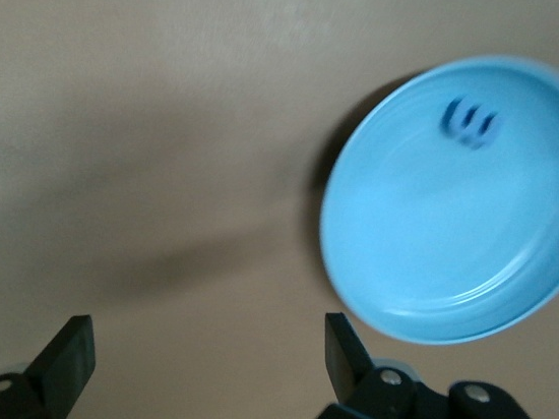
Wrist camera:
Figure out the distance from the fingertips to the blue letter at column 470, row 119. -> 21.6 centimeters
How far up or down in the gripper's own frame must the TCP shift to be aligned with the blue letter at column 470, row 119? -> up 8.6 centimeters
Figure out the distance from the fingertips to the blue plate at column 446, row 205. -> 20.1 centimeters
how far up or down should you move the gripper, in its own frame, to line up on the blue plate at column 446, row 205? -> up 2.5 centimeters
